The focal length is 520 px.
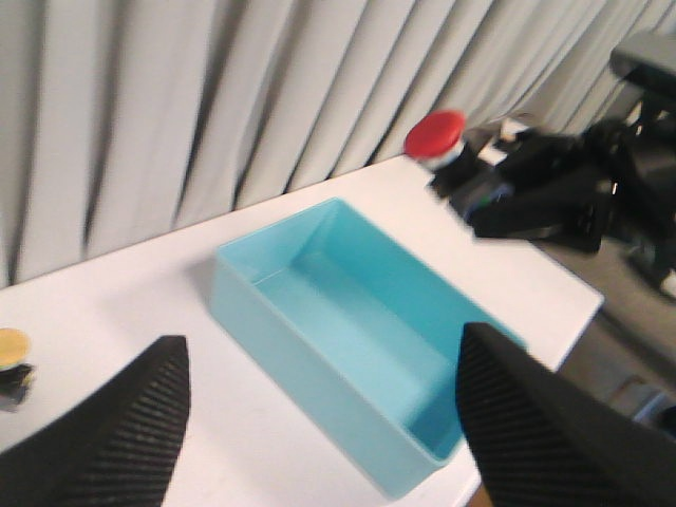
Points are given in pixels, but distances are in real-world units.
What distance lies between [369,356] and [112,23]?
0.468m

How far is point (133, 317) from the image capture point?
1.957 feet

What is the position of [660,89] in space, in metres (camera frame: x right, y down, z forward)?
(0.180, -0.079, 0.292)

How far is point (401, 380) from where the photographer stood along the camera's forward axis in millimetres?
657

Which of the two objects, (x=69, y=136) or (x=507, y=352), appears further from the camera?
(x=69, y=136)

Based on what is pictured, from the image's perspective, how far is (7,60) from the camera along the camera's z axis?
419mm

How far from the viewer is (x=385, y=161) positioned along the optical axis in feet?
3.615

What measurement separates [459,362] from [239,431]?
47.8cm

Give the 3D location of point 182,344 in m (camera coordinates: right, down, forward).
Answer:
(-0.032, 0.024, 0.107)

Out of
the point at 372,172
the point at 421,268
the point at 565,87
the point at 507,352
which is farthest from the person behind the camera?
the point at 565,87

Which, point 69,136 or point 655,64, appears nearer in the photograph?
point 655,64

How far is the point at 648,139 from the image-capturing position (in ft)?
0.977

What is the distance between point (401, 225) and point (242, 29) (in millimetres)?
488

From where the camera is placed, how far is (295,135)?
2.511ft

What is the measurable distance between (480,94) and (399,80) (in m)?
0.507

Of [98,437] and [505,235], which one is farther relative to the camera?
[505,235]

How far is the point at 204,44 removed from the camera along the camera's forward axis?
1.678ft

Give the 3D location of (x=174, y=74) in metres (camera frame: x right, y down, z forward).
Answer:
(-0.160, -0.153, 0.512)

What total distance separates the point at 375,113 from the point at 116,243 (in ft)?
1.627

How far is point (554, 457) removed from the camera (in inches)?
2.97

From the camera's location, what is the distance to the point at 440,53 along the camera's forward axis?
0.976 meters

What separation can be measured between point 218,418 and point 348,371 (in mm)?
170

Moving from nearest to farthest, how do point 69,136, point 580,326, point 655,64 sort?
point 655,64 < point 69,136 < point 580,326
